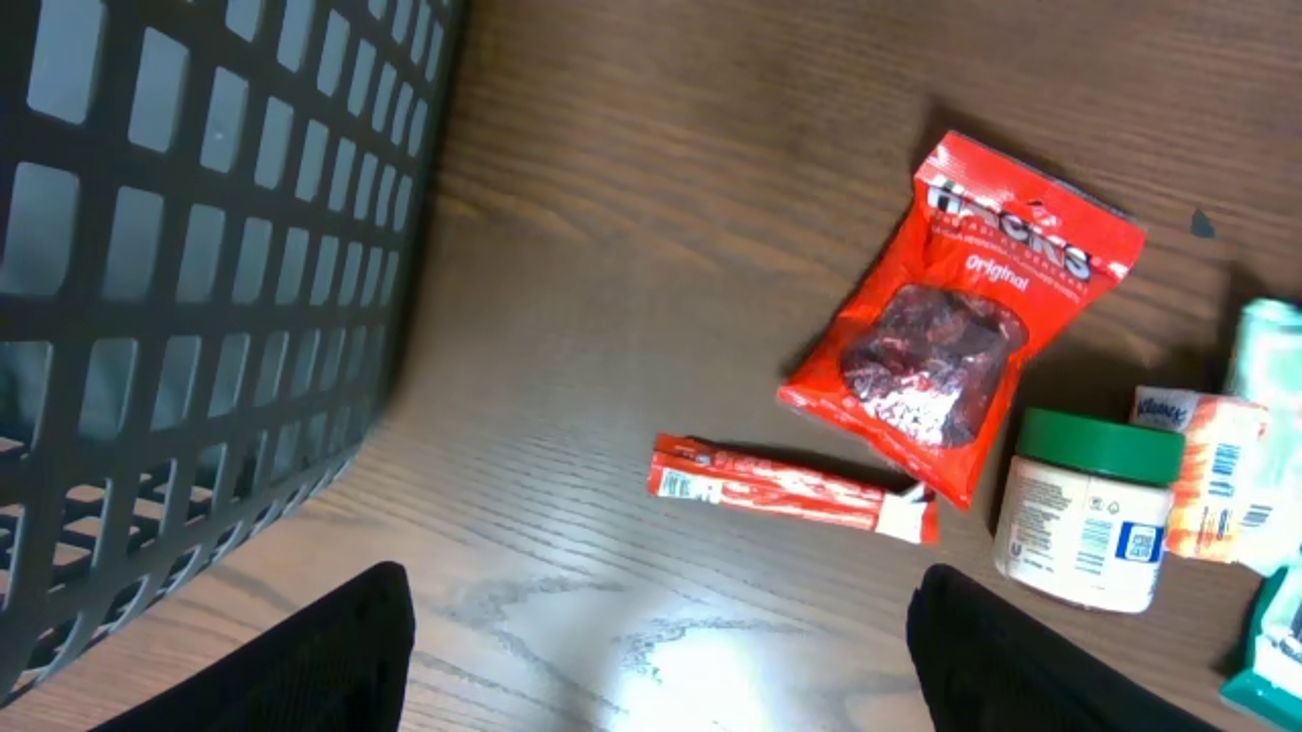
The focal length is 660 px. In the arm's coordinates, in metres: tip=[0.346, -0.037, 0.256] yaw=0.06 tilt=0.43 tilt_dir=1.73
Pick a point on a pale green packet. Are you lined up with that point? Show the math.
Pale green packet: pixel (1268, 346)
Spot straight below the gripper: (675, 412)
Gap right in the image ≈ 0.293 m
Gap up in the image ≈ 0.039 m
Image right, in the arm's axes = (cos(yaw), sin(yaw)) = (cos(0.06), sin(0.06)) = (0.998, 0.060)
Image up, in the arm's axes = (-sin(yaw), cos(yaw)) = (-0.060, 0.998)
Move = gap right * image right + gap up * image up = 0.293 * (0.998, 0.060) + 0.039 * (-0.060, 0.998) = (0.290, 0.057) m
Target = tip + move = (0.346, -0.037) + (0.290, 0.057) = (0.636, 0.020) m
Distance to move = sqrt(0.290^2 + 0.057^2) = 0.296 m
Lined up (within 0.02 m)? 0.296 >= 0.02, so no
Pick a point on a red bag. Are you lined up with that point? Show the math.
Red bag: pixel (1010, 251)
Spot straight below the gripper: (675, 412)
Gap right in the image ≈ 0.158 m
Gap up in the image ≈ 0.083 m
Image right, in the arm's axes = (cos(yaw), sin(yaw)) = (cos(0.06), sin(0.06)) = (0.998, 0.060)
Image up, in the arm's axes = (-sin(yaw), cos(yaw)) = (-0.060, 0.998)
Move = gap right * image right + gap up * image up = 0.158 * (0.998, 0.060) + 0.083 * (-0.060, 0.998) = (0.153, 0.092) m
Target = tip + move = (0.346, -0.037) + (0.153, 0.092) = (0.499, 0.055) m
Distance to move = sqrt(0.153^2 + 0.092^2) = 0.179 m
Lined up (within 0.02 m)? 0.179 >= 0.02, so no
